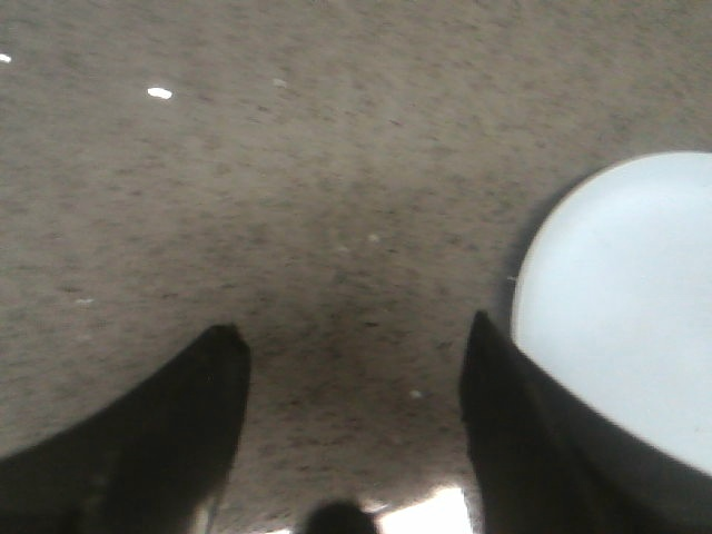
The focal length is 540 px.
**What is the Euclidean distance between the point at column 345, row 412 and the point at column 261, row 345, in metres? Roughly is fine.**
Roughly 0.04 m in a straight line.

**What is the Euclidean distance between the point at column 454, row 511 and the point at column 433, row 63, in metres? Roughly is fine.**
Roughly 0.20 m in a straight line.

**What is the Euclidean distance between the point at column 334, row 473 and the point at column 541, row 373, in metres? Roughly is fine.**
Roughly 0.14 m in a straight line.

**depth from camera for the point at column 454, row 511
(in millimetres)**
It's 214 mm away.

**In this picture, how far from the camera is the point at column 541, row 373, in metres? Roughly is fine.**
It's roughly 0.10 m from the lens.

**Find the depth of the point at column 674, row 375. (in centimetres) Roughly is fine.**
The point at column 674, row 375 sits about 23 cm away.

